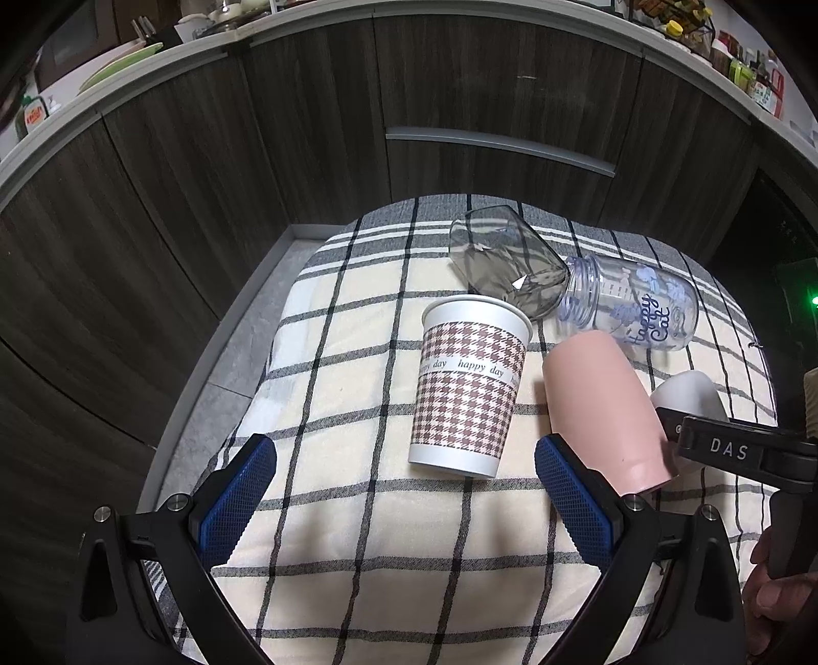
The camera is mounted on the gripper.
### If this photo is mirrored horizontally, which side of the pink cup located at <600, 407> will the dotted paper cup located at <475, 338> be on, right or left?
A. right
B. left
A. right

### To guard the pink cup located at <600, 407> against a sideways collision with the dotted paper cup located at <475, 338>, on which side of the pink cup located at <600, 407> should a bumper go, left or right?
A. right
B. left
B. left

